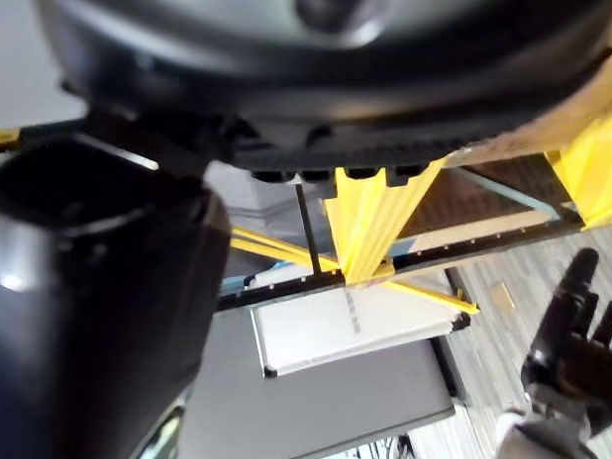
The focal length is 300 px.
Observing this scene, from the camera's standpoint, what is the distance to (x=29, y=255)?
3.7 centimetres

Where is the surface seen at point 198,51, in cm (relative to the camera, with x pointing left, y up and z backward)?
(1.7, 2.9, -4.9)

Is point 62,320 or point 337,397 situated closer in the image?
point 62,320

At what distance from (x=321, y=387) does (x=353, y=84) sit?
4.278 ft

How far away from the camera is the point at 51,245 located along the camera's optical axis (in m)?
0.037

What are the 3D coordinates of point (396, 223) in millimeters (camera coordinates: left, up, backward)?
(-92, 6, -302)

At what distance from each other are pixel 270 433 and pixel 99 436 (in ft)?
4.309

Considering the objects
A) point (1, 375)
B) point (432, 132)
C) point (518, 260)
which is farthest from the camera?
point (518, 260)

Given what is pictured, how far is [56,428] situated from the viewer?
3.6 cm

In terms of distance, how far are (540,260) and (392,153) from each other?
4.167ft

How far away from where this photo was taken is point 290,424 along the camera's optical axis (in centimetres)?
113.3

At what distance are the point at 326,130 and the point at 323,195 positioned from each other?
69 millimetres

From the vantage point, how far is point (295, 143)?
6.5 centimetres

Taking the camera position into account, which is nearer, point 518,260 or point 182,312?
point 182,312

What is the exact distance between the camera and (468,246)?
0.583 metres

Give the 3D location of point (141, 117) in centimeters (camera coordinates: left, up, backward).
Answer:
(3.3, 2.2, -6.1)

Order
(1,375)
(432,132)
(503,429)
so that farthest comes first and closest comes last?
(503,429)
(432,132)
(1,375)

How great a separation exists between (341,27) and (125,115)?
0.044m

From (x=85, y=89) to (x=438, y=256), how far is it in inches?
23.69

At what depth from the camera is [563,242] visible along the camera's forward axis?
0.940 metres

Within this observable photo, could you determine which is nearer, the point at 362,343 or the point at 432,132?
the point at 432,132

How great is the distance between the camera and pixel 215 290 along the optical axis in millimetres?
65

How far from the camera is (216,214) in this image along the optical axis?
0.056 m
